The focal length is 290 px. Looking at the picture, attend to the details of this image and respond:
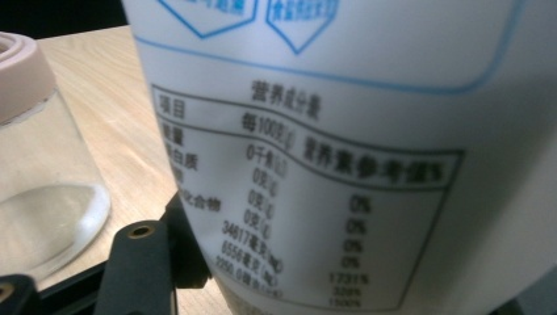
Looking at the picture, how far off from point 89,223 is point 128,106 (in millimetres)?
163

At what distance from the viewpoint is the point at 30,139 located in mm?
110

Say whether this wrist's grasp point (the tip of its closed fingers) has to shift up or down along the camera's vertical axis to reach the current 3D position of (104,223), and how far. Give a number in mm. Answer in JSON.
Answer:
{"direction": "down", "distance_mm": 31}

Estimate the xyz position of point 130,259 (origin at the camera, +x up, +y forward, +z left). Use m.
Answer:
(-0.024, 0.067, 0.035)

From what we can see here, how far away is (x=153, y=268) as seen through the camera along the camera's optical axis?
2.54 inches

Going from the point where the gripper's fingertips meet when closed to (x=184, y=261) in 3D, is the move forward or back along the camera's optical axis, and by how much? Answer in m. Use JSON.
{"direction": "back", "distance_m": 0.036}

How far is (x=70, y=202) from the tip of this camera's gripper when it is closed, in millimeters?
109

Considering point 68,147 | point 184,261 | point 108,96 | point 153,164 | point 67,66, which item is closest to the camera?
point 184,261

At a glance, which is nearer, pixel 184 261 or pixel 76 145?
pixel 184 261

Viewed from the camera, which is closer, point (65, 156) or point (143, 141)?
point (65, 156)

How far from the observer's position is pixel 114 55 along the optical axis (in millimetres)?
390

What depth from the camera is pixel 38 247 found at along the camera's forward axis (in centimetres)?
12.5

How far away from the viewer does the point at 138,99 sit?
0.290 m

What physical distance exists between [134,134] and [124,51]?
234mm

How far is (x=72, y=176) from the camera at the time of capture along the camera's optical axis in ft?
0.435

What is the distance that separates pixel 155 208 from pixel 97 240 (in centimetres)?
3.3

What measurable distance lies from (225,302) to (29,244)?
8.8 cm

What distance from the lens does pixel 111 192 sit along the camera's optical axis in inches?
7.14

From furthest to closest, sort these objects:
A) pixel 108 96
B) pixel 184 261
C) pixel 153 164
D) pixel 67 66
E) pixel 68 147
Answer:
pixel 67 66
pixel 108 96
pixel 153 164
pixel 68 147
pixel 184 261

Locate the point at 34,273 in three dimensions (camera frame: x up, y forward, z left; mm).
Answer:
(-53, 130, 111)

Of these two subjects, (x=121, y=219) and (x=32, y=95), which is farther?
(x=121, y=219)

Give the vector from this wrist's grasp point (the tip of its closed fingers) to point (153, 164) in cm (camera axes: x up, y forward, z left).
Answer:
(0.1, 9.3, 9.9)

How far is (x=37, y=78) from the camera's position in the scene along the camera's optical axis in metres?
0.111

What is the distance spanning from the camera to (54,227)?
0.420 ft

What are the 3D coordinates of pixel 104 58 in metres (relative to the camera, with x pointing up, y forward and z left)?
(0.133, 0.380, 0.233)

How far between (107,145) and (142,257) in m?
0.192

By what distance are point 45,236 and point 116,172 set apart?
77 mm
